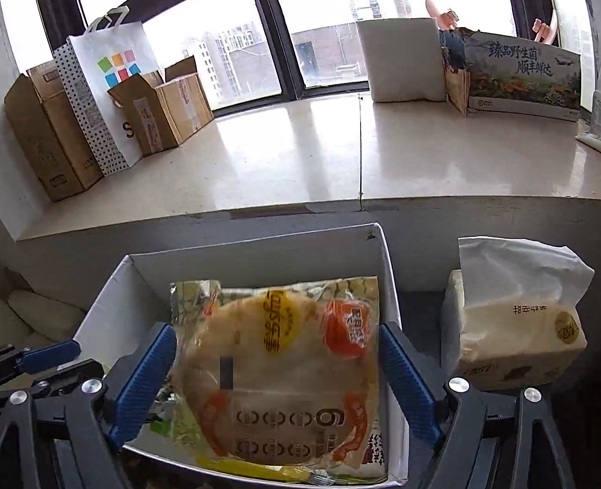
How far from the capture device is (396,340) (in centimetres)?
9.7

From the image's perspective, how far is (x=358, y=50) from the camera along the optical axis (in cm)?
63.0

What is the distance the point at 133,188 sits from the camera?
1.535ft

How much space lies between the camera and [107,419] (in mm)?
53

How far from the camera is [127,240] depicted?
14.90 inches

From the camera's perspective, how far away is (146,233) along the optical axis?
0.36 metres

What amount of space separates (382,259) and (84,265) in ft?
1.81

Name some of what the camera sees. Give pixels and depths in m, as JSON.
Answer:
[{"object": "tissue pack", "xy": [512, 328], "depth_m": 0.176}, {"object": "box", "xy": [110, 300], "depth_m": 0.265}, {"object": "cracker pack", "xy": [283, 370], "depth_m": 0.103}]

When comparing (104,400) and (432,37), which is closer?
(104,400)

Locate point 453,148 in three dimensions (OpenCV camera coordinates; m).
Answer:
(0.199, -0.121, 0.317)

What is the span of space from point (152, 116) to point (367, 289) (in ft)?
2.21

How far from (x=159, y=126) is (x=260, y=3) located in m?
0.43

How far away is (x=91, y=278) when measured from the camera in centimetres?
49.3

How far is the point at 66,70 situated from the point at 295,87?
61.3cm

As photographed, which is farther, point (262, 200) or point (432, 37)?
point (432, 37)

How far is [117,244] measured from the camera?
1.280ft

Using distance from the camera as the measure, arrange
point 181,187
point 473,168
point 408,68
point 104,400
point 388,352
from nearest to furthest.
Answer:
point 104,400, point 388,352, point 473,168, point 181,187, point 408,68

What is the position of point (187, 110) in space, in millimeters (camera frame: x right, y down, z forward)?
(-284, -349, 647)
